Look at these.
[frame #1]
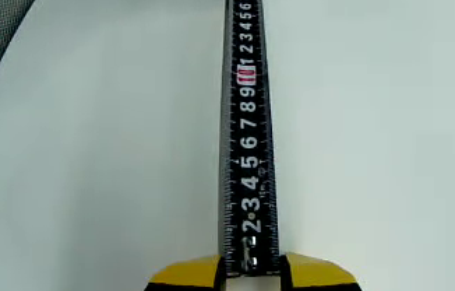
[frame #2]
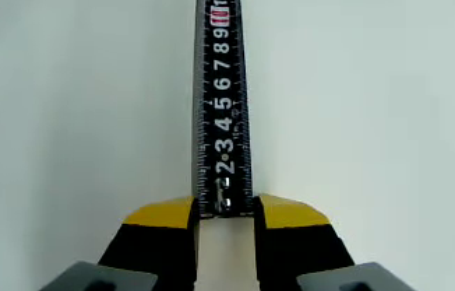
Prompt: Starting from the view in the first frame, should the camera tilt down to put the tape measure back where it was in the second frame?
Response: yes

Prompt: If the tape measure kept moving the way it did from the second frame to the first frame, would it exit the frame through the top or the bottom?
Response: the bottom

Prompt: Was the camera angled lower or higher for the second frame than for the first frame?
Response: lower

